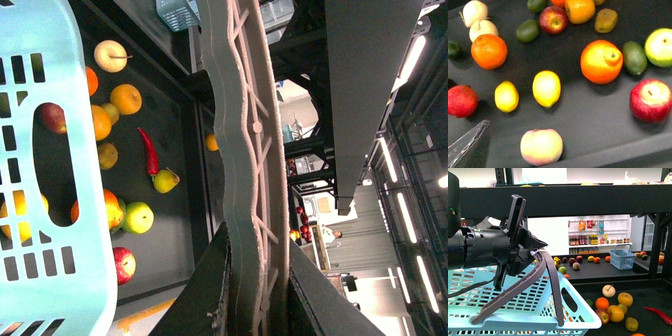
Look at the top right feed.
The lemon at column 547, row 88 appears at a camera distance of 20.7 in.
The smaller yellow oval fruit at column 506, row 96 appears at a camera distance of 22.0 in.
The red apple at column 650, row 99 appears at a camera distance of 16.7 in.
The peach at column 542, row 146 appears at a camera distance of 17.4 in.
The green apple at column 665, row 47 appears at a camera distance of 19.0 in.
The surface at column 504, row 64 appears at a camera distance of 26.4 in.
